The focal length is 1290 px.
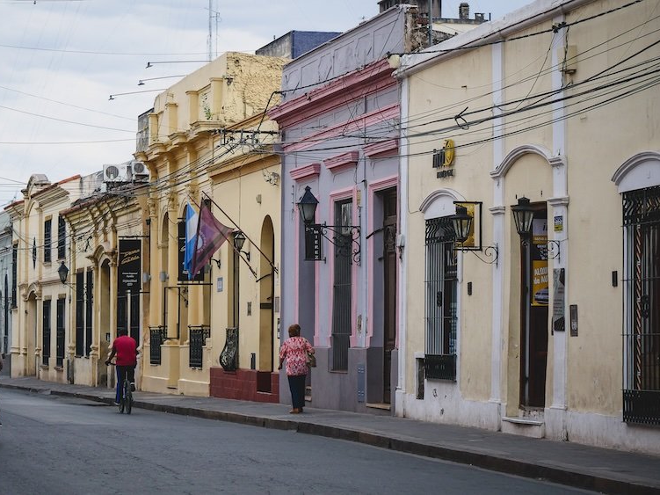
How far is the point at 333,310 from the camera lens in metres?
25.2

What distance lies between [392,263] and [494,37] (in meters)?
5.54

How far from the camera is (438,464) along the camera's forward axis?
49.8ft

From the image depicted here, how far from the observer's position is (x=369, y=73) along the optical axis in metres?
23.3

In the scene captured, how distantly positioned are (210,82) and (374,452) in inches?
684

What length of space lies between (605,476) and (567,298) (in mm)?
4873

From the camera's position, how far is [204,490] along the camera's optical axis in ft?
39.6

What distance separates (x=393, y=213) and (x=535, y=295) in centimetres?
524

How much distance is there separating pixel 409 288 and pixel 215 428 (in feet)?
13.5

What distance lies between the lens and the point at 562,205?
57.3ft

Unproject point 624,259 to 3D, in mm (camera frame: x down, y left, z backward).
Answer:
(153, -3663, -16148)

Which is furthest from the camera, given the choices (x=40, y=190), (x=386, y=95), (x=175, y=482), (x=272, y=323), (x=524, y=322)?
(x=40, y=190)

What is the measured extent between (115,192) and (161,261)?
324cm

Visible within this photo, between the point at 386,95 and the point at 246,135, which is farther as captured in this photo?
the point at 246,135

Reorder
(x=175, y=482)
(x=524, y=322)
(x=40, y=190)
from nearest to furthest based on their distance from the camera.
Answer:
(x=175, y=482) → (x=524, y=322) → (x=40, y=190)

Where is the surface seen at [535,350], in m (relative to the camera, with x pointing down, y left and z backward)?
(1.51, -3.03, -19.07)

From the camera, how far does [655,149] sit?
50.7 feet

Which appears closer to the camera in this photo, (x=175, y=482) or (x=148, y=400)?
(x=175, y=482)

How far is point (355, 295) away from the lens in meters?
24.2

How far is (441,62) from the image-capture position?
831 inches

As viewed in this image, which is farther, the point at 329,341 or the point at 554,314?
the point at 329,341

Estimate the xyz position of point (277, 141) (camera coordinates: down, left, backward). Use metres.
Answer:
(-2.32, 1.16, -28.33)

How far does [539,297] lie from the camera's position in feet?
61.5
